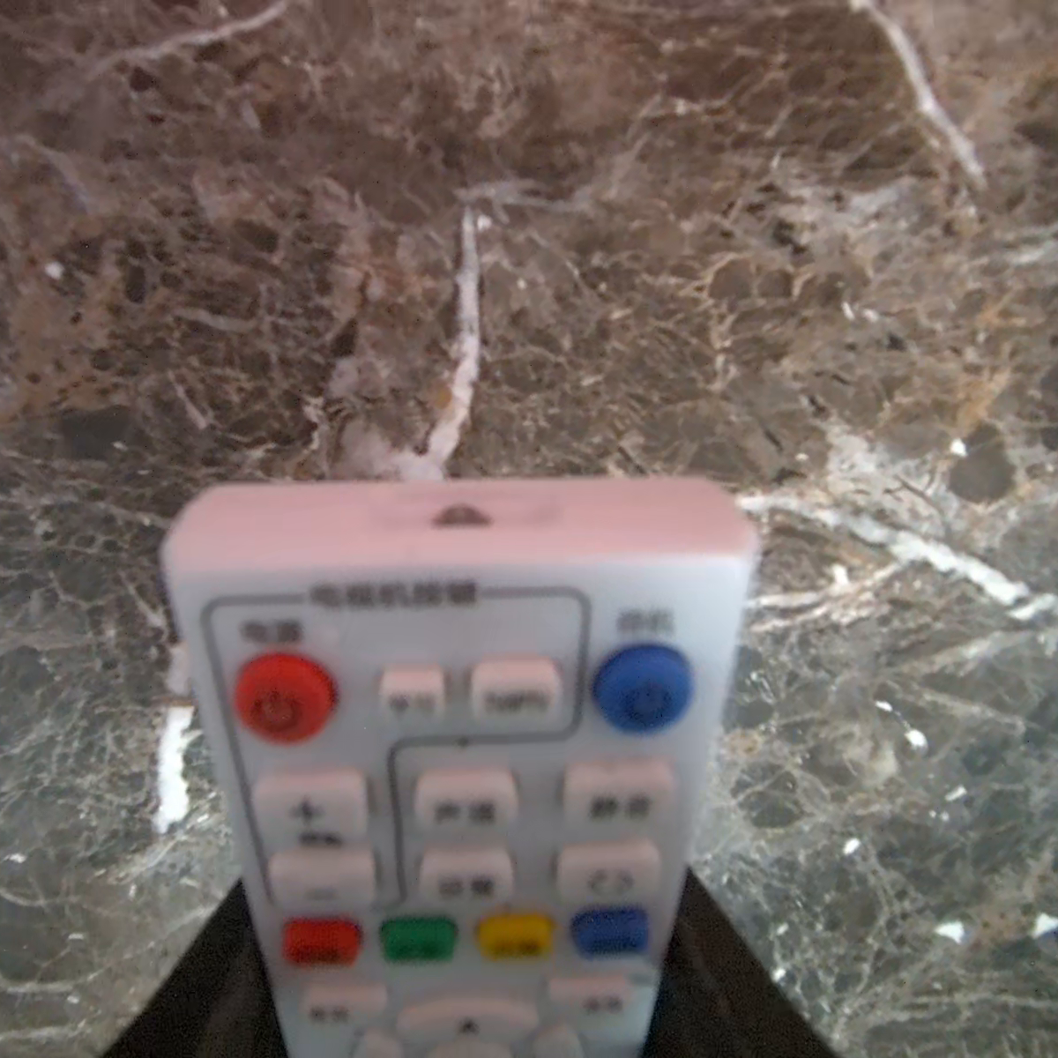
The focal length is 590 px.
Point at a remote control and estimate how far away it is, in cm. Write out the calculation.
Pixel: (413, 740)
Endpoints: (214, 768), (705, 768)
Size in pixels = 705 - 214 = 491 px
Physical size ≈ 4.6 cm
Depth = focal length * physical size / size in pixels = 590 * 4.6 / 491 = 5.5 cm
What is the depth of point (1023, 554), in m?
0.138
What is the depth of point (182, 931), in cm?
12.6
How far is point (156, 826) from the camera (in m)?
0.122
